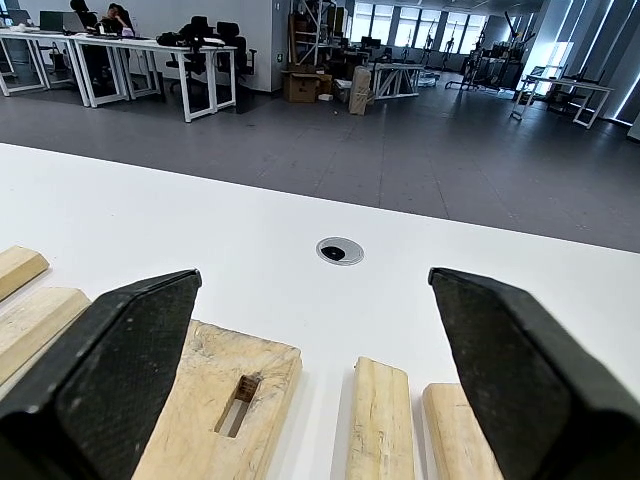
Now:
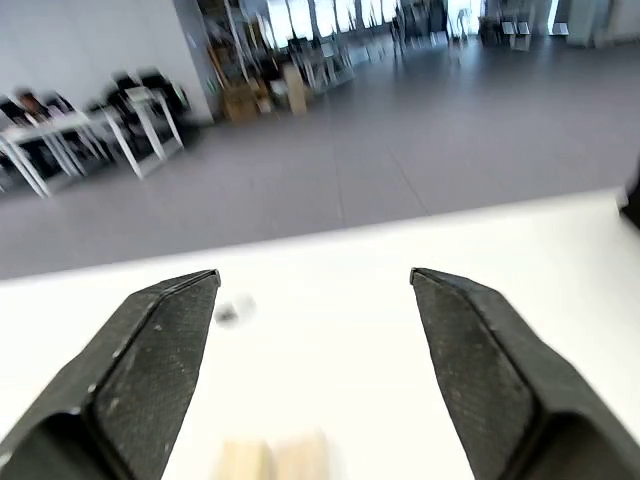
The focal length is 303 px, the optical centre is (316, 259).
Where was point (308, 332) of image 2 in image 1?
[421, 282]
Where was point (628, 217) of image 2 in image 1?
out of view
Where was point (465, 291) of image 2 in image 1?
on the gripper
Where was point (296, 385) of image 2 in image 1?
[414, 323]
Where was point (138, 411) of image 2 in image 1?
on the gripper
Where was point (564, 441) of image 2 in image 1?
on the gripper
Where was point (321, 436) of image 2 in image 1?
hidden
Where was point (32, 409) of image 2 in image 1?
on the gripper
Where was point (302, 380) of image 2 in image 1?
[420, 320]
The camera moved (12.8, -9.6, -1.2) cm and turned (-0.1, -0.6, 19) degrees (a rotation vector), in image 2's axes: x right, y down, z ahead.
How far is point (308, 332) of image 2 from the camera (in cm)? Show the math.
In image 1: (421, 282)
Lens distortion: small
Without the rotation = (421, 282) rotated by (0.1, 0.6, -19) degrees = (426, 245)
Parallax in x = 426 - 308 = 118 px
Pixels from centre = 426 - 316 = 110 px
Depth = (focal length × move right - pixels from centre × move ahead) / parallax = (303 × 12.8 - 110 × (-1.2)) / 118 = (3878.4 - (-132)) / 118 = 4010.4 / 118 = 34.0 cm
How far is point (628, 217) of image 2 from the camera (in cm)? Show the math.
In image 1: out of view, so can't triangulate
Depth by eye ≈ 38.3 cm
